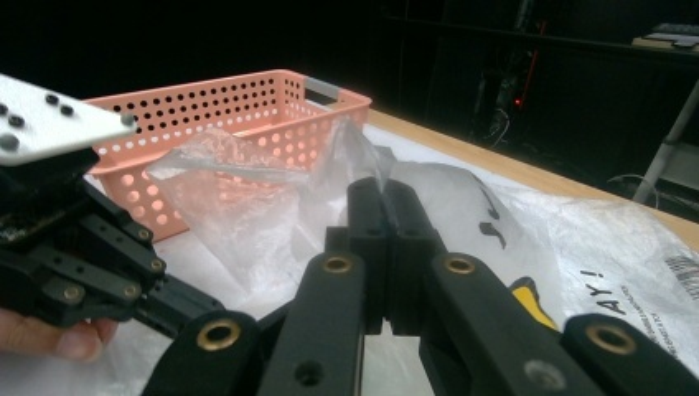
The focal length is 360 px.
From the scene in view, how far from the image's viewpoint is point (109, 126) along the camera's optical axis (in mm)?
166

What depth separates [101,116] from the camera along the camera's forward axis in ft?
0.545

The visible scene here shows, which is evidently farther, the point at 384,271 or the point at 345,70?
the point at 345,70

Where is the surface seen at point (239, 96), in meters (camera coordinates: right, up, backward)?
(-0.162, 0.151, -0.532)

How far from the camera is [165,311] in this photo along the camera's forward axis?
0.176 m

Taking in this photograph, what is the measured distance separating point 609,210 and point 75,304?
398 mm

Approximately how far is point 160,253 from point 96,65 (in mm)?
853

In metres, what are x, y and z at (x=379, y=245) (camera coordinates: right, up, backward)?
(0.007, -0.010, -0.080)

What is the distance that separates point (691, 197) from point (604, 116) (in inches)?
17.05

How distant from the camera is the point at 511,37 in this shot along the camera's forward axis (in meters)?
1.014

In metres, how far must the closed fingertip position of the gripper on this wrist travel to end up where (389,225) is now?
0.026

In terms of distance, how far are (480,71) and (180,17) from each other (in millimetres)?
1259

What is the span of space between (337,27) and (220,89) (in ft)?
3.759

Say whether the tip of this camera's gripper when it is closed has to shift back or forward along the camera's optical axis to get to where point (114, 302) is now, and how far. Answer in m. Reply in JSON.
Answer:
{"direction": "forward", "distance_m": 0.053}

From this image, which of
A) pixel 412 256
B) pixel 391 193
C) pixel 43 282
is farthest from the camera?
pixel 43 282

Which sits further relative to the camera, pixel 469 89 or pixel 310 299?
pixel 469 89

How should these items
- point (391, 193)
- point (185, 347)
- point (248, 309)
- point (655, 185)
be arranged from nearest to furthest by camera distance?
point (185, 347) < point (391, 193) < point (248, 309) < point (655, 185)

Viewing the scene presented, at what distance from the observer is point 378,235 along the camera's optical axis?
0.268 ft

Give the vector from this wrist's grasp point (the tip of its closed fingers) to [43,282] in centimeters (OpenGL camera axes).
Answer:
(-13.7, -2.9, -3.7)

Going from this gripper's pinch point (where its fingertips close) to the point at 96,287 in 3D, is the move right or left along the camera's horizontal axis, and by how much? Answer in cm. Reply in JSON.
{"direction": "left", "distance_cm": 12.3}

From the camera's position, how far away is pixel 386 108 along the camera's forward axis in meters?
1.585

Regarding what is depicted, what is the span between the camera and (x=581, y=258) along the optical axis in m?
0.285

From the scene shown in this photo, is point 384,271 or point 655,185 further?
point 655,185

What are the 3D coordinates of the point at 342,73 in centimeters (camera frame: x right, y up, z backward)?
(-3.0, 55.2, -159.1)

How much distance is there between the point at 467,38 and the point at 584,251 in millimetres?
1024

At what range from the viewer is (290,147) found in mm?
373

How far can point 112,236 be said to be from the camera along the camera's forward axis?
0.611ft
